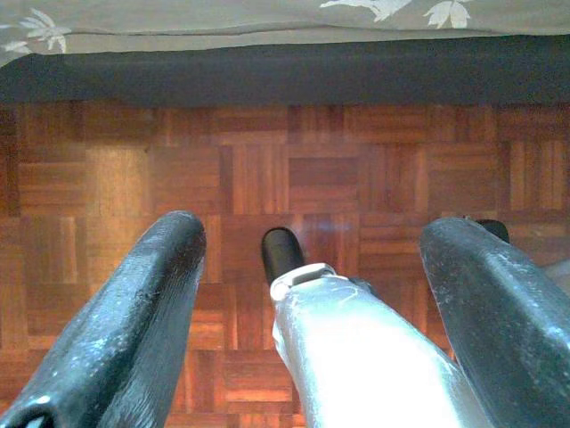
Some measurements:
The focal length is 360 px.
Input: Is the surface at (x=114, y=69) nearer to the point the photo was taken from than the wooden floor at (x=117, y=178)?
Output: Yes
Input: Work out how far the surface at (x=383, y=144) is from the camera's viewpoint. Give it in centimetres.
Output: Approximately 66 cm.
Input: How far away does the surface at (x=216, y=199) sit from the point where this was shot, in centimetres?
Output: It's roughly 68 cm from the lens.
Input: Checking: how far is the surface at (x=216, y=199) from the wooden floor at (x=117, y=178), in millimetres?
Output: I get 194 mm.
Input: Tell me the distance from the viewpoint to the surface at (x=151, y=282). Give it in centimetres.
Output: About 7 cm from the camera.
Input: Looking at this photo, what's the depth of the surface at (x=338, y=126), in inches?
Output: That's 26 in.
